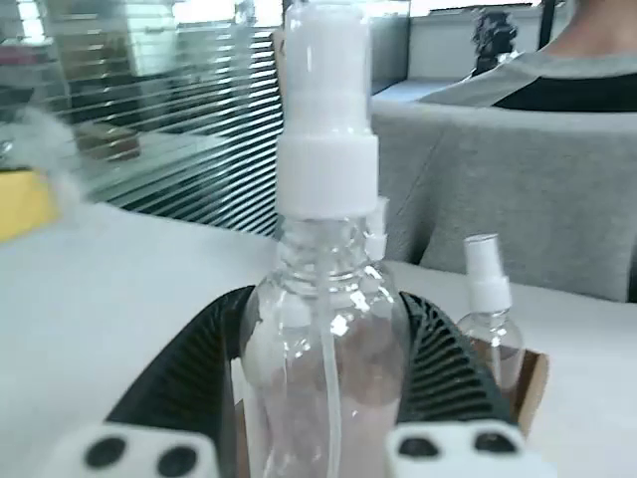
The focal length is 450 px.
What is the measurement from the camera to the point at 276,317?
4.27 inches

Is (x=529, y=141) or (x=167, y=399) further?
(x=529, y=141)

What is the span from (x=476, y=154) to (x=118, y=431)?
1.536 feet

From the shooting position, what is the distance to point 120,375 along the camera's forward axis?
0.42m

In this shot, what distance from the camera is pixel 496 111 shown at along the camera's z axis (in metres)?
0.46

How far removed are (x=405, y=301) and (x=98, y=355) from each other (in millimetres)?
420

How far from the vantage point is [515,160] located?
18.40 inches

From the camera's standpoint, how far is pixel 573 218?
0.47 m

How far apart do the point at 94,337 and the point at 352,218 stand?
0.46m

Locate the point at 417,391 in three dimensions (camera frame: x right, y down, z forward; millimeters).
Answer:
(18, 31, 90)

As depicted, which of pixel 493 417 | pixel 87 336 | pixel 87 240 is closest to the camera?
pixel 493 417

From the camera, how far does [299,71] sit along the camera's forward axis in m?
0.09

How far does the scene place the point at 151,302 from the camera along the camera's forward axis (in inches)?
20.98

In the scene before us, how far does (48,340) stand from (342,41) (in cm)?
49.9

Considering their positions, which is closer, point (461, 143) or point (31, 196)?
point (461, 143)

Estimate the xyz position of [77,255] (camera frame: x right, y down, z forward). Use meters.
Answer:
(-0.358, 0.023, 0.646)

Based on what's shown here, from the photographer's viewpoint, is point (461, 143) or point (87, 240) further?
point (87, 240)

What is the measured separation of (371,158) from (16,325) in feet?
1.77

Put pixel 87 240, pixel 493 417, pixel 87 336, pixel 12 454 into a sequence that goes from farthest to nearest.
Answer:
pixel 87 240 → pixel 87 336 → pixel 12 454 → pixel 493 417

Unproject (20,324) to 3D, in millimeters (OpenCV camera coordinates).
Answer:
(-337, 93, 493)

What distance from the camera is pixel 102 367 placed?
428 mm

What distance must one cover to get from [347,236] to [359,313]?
1.9cm

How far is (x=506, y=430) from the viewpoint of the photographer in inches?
3.01
